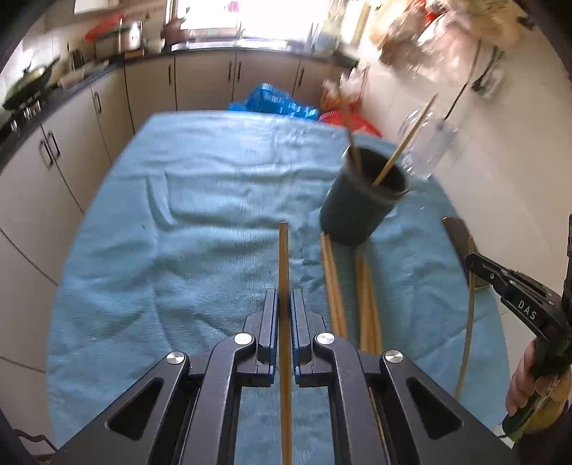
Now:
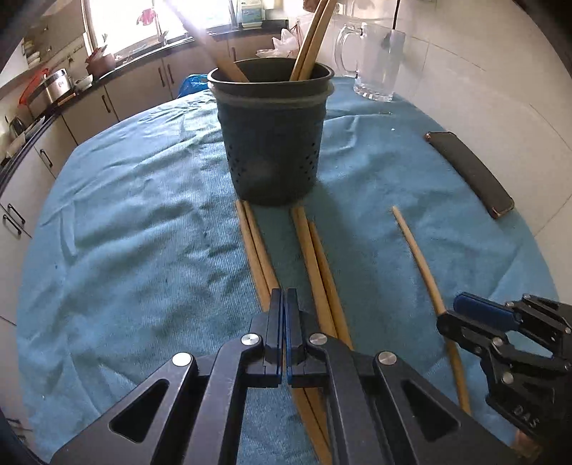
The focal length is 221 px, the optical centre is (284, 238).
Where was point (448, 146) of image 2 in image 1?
[455, 231]
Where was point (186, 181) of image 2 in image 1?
[284, 204]
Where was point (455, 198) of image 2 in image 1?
[448, 271]
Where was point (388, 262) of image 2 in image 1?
[399, 298]
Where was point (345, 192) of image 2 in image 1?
[383, 248]
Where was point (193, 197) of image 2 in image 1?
[292, 220]
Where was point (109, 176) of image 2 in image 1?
[205, 166]
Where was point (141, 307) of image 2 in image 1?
[247, 285]
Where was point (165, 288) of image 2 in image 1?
[269, 276]
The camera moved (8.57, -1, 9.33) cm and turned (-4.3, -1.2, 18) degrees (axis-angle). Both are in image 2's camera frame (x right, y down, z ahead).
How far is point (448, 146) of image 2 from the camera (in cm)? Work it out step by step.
In image 1: (455, 231)
Lens distortion: too large to triangulate
Depth: about 23.8 cm
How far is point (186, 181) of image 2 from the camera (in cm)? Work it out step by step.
In image 1: (284, 204)
Lens distortion: too large to triangulate
Depth: about 19.8 cm
